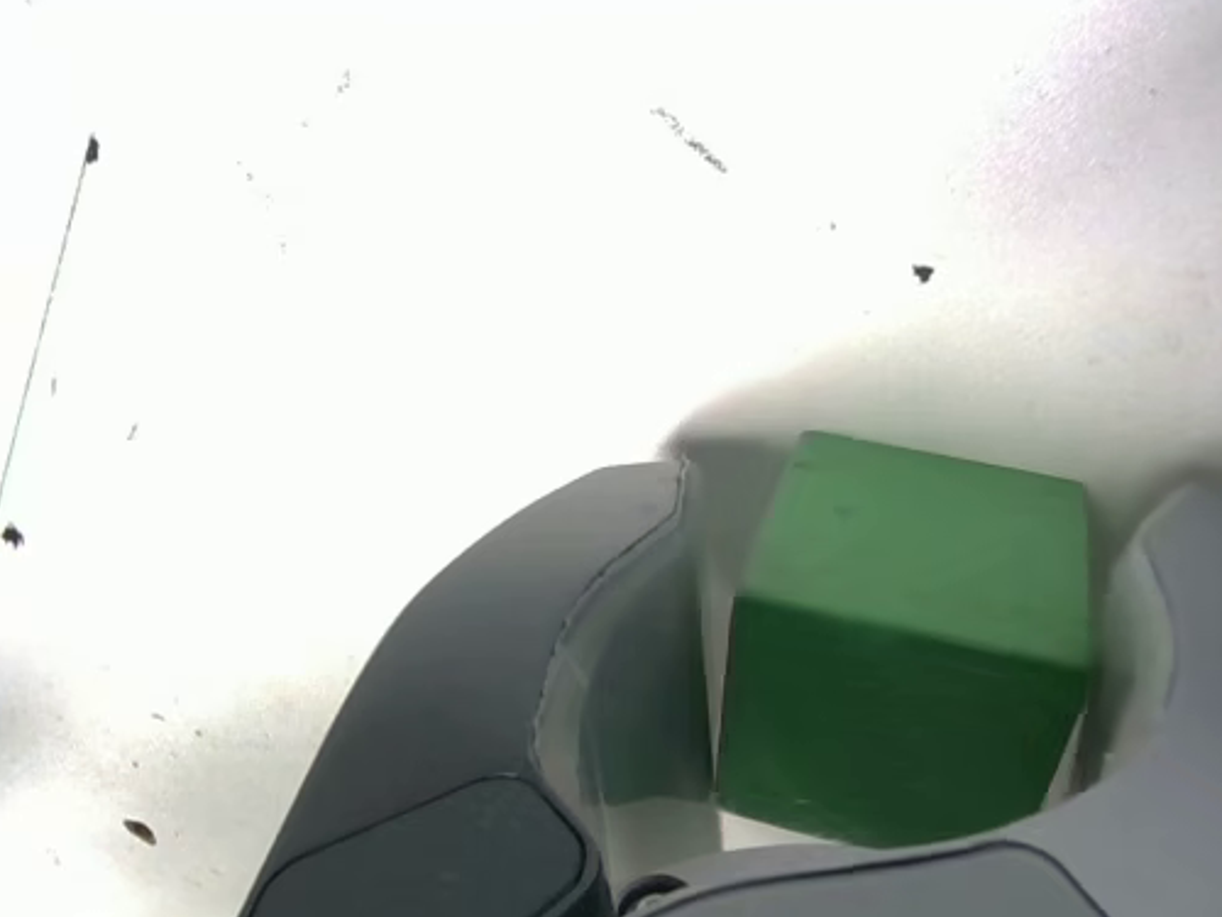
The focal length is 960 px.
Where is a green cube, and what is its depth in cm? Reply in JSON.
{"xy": [910, 632], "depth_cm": 10.3}
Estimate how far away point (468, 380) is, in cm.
15.0
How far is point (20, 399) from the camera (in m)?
0.182
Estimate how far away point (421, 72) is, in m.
0.124
